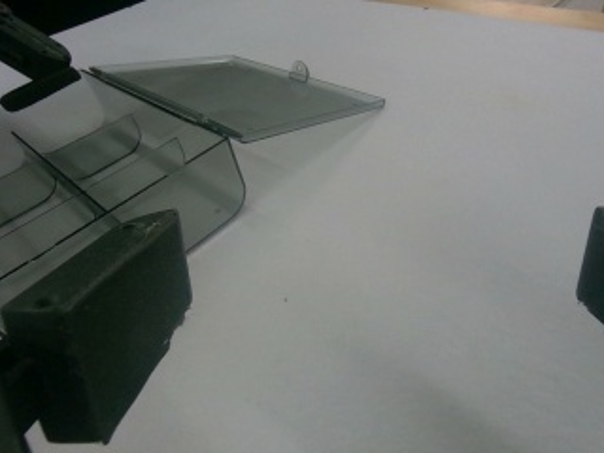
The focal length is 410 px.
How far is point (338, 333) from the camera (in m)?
0.17
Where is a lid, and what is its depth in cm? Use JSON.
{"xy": [253, 100], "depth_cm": 31.9}
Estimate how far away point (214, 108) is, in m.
0.32
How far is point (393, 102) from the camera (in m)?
0.29
